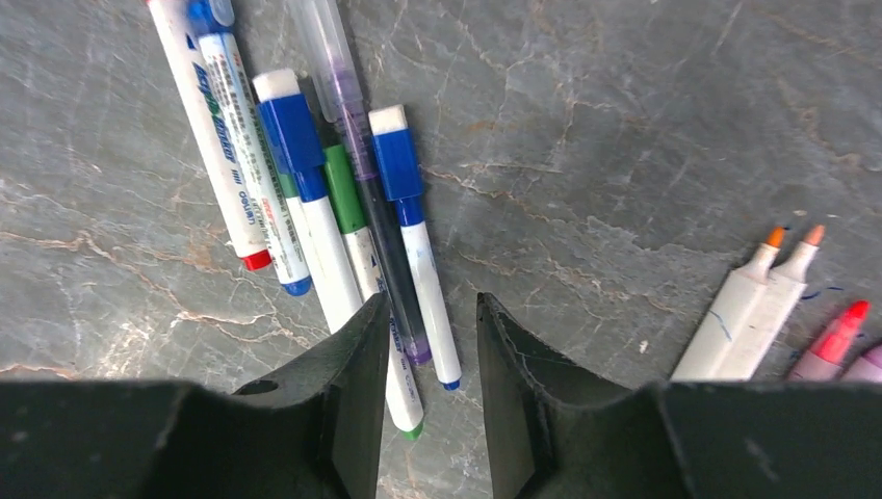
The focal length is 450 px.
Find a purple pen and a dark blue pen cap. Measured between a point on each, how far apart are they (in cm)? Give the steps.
Purple pen: at (867, 361), depth ≈ 17.4 cm
Dark blue pen cap: at (393, 140), depth ≈ 14.9 cm
Gap in the image plane ≈ 19.9 cm
Depth gap = 17.4 − 14.9 = 2.5 cm
Straight-line distance = √(gap in the image plane² + depth gap²) = √(19.9² + 2.5²) = 20.1 cm
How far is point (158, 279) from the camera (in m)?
0.180
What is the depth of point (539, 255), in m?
0.172
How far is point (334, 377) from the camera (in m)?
0.079
